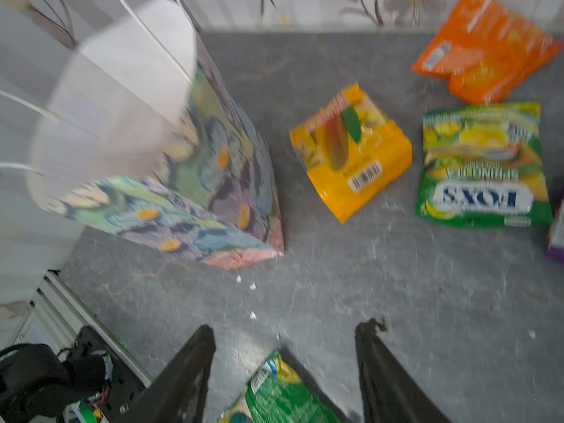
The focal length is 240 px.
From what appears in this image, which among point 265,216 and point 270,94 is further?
point 270,94

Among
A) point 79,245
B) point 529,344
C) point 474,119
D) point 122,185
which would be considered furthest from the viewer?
point 79,245

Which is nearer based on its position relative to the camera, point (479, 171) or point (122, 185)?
point (122, 185)

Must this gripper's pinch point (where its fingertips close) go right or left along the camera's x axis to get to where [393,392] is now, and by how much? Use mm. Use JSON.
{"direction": "right", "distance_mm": 34}

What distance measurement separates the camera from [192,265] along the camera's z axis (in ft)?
1.470

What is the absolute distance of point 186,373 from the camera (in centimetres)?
8.0

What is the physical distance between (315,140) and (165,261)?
1.185 feet

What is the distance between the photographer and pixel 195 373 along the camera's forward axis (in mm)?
85

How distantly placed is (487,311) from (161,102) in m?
0.474

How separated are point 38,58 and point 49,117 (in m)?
0.394

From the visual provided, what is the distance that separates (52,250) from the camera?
0.582 metres

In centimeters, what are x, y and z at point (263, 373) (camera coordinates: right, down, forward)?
(-2.5, 20.2, 32.4)

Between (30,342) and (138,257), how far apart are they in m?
0.316

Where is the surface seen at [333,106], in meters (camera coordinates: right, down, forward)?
(0.077, -0.148, 0.356)

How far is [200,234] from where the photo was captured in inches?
10.32

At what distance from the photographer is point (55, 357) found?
365 mm

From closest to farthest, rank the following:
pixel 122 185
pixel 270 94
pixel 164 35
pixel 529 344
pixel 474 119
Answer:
pixel 122 185, pixel 164 35, pixel 529 344, pixel 474 119, pixel 270 94

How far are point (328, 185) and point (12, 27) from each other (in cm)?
63.5

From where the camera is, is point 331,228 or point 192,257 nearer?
point 192,257

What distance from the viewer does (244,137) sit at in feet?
0.940

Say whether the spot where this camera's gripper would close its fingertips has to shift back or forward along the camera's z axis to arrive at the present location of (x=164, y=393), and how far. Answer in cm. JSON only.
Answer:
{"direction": "back", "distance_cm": 2.8}

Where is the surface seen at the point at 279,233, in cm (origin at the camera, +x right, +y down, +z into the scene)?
(-0.5, 3.1, 37.3)

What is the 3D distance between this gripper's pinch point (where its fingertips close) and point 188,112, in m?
0.158

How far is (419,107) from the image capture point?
384mm

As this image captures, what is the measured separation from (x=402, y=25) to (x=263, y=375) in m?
0.614

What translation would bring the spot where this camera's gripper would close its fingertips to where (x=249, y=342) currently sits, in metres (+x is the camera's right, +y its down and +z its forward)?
(-0.049, 0.139, 0.275)

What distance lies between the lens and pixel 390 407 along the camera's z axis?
75 mm
